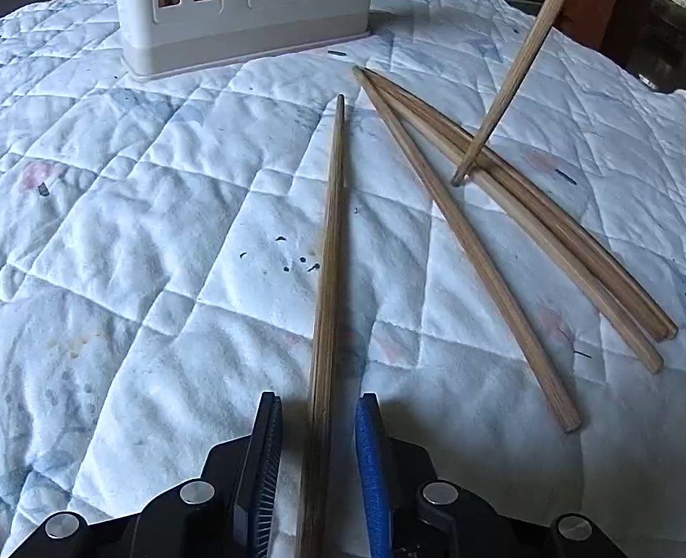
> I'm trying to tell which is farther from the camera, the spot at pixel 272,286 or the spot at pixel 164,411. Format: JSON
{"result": "spot at pixel 272,286"}
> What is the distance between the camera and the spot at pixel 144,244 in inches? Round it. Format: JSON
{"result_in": 6}
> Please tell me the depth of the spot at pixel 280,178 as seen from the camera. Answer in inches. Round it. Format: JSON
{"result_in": 8}
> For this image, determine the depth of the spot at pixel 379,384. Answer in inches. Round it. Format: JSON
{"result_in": 5}
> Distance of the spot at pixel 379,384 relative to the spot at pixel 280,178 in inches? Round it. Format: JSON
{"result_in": 4}
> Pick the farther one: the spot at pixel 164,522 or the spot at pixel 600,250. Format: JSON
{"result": "spot at pixel 600,250"}
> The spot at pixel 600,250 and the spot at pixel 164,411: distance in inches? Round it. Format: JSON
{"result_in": 7}
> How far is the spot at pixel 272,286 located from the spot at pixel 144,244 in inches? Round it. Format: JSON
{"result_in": 2}
